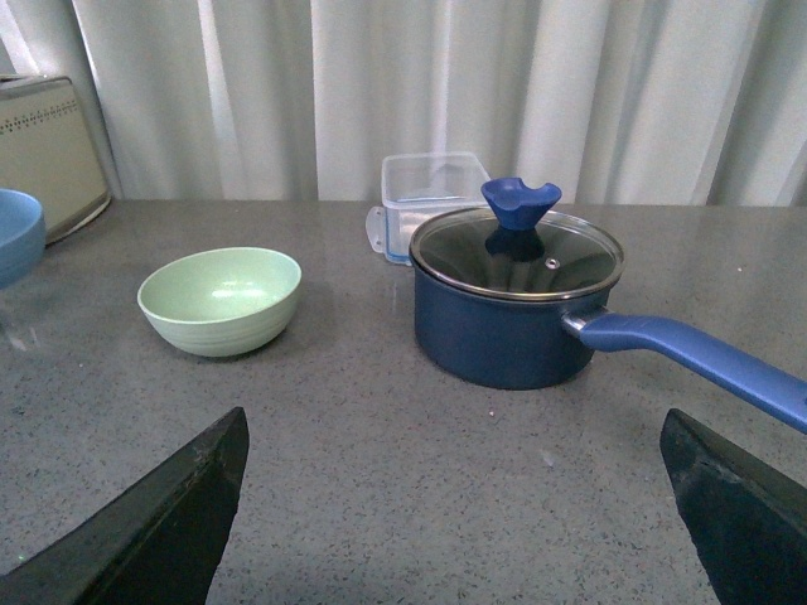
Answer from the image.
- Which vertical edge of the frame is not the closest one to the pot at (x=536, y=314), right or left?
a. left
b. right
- a.
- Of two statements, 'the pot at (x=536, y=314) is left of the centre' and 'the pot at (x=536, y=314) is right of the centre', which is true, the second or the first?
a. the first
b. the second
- b.
